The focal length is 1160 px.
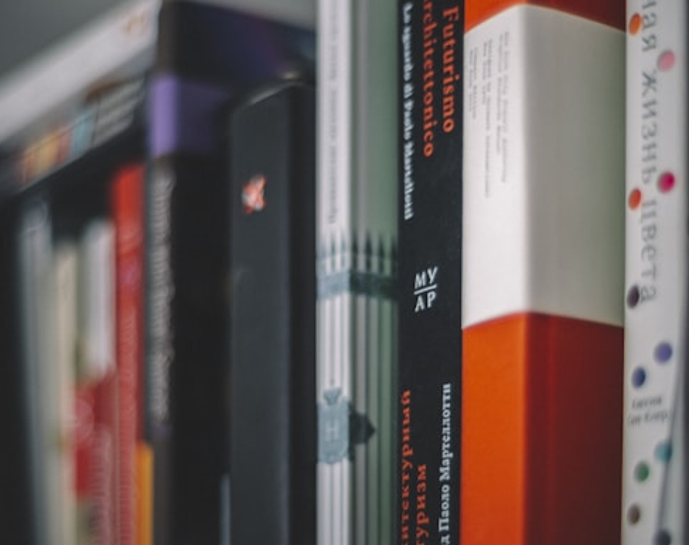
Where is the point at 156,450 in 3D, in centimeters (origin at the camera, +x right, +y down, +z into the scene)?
(-12, 11, 71)

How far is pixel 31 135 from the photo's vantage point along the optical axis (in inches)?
38.6

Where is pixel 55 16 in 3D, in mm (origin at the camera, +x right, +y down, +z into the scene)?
(-250, -221, 1004)

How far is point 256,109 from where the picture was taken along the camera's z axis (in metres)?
0.65

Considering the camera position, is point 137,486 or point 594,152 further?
point 137,486

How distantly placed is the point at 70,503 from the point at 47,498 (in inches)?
1.6

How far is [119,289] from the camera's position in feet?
2.69

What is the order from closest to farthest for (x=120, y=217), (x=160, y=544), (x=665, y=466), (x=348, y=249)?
(x=665, y=466)
(x=348, y=249)
(x=160, y=544)
(x=120, y=217)

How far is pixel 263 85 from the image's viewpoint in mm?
701

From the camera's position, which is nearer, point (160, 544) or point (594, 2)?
point (594, 2)

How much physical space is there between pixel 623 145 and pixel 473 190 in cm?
7

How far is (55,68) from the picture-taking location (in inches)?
36.4

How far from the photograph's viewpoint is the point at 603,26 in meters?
0.51

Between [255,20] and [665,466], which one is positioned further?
[255,20]

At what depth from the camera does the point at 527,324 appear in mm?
473

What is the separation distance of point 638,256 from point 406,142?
0.48ft

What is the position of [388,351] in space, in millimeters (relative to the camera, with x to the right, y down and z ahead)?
(22, 40, 586)

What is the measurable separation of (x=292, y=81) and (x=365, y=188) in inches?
3.7

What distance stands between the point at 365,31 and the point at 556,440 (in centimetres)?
24

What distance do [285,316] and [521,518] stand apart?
0.19 metres

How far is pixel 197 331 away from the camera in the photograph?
0.72 metres

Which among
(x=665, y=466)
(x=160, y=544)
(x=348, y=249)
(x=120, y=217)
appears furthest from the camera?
(x=120, y=217)

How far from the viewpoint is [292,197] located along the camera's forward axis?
618 millimetres
